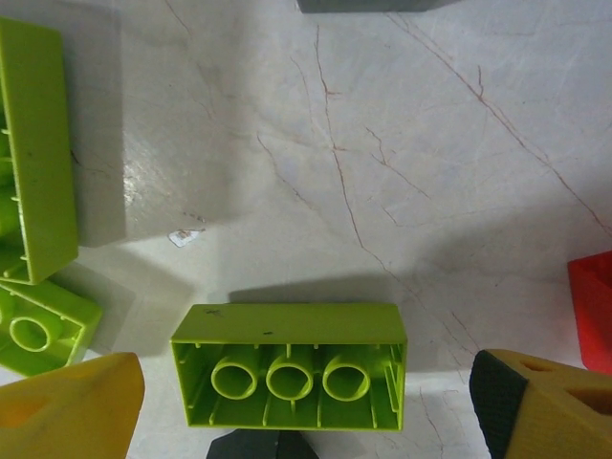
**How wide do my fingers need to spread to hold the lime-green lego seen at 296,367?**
3.6 cm

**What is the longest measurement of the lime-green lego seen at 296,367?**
6.3 cm

